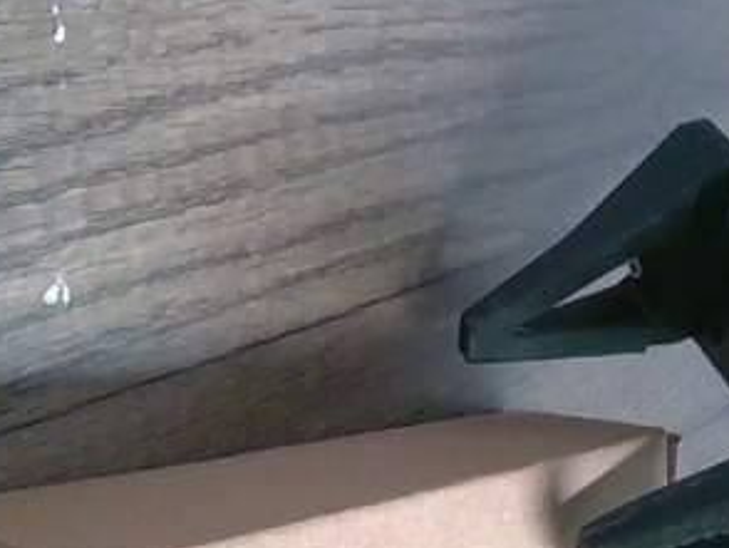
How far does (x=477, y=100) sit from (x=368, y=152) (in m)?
0.050

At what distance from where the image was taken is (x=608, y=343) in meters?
0.267

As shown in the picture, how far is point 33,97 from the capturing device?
0.171 meters

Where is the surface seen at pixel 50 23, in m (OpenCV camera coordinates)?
(-0.057, -0.046, 0.174)

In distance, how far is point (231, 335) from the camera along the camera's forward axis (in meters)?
0.208

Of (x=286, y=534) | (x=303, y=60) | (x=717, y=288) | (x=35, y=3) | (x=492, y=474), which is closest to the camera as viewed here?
(x=286, y=534)

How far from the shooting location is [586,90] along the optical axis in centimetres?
32.5

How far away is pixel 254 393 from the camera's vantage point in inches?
8.36

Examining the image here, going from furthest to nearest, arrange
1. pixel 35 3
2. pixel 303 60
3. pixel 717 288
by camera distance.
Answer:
pixel 717 288
pixel 303 60
pixel 35 3

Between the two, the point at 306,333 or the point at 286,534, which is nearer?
the point at 286,534

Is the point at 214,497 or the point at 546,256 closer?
the point at 214,497

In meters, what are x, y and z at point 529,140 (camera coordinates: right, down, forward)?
(0.049, -0.040, 0.298)

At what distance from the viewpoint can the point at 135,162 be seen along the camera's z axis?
188 millimetres

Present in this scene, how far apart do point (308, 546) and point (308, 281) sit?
0.279 ft

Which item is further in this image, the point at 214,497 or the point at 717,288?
the point at 717,288

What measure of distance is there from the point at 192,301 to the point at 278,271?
26mm

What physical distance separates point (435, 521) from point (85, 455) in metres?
0.066

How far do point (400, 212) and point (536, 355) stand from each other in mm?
52

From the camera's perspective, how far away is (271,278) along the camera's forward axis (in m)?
0.216

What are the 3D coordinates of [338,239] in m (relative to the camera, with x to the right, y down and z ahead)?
(-0.007, -0.008, 0.233)

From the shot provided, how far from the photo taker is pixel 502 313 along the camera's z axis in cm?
24.0

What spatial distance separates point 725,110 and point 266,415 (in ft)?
0.914

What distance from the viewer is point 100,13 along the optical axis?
18.2cm
